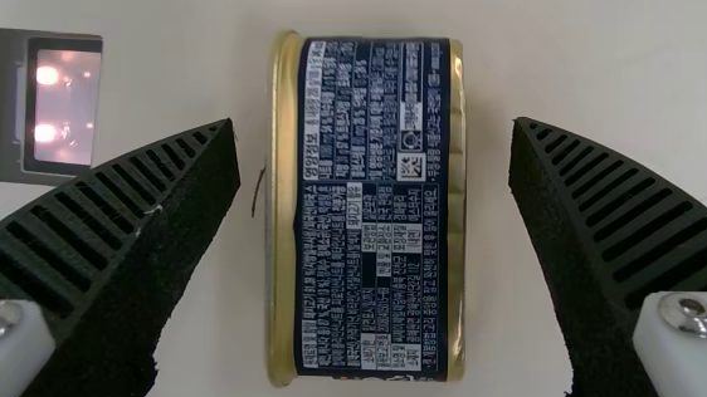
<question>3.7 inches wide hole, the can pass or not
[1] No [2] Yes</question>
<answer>[2] Yes</answer>
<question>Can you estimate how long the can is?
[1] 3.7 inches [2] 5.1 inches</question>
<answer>[1] 3.7 inches</answer>
